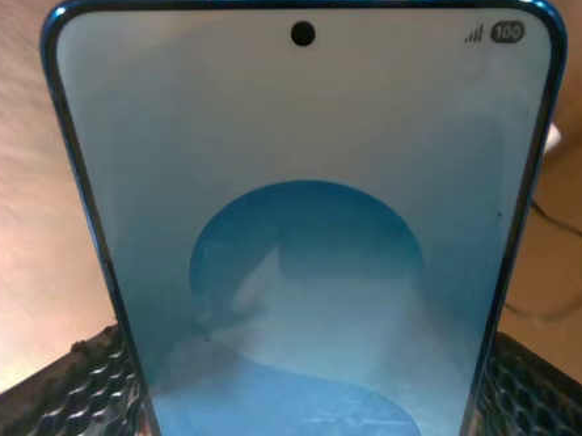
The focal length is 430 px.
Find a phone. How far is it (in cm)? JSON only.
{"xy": [304, 128], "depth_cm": 6.7}
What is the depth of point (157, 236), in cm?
7.6
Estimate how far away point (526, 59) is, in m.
0.062
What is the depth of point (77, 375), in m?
0.069
